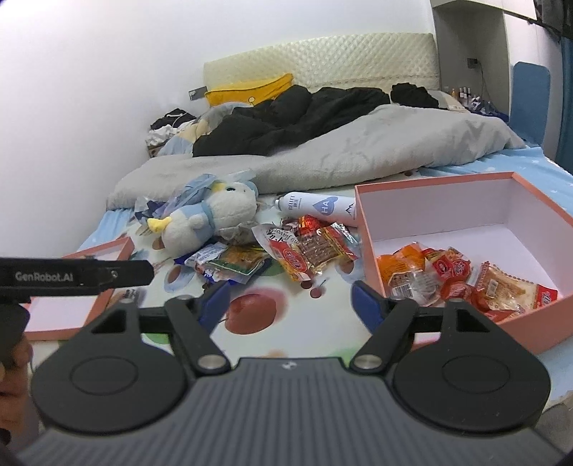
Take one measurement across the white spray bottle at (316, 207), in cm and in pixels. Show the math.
Physical size ≈ 4.9 cm
Edges: (315, 217), (319, 194)
Size in pixels = √((319 − 315)² + (217 − 194)²) = 23 px
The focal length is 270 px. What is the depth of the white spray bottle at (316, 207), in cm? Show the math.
Distance from the camera = focal length × physical size ÷ size in pixels = 270 × 4.9 ÷ 23 = 57.5 cm
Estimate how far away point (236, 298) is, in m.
0.425
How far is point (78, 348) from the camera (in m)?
0.048
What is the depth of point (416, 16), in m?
1.428
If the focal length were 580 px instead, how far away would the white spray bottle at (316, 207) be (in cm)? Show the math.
Distance from the camera = focal length × physical size ÷ size in pixels = 580 × 4.9 ÷ 23 = 123.6 cm
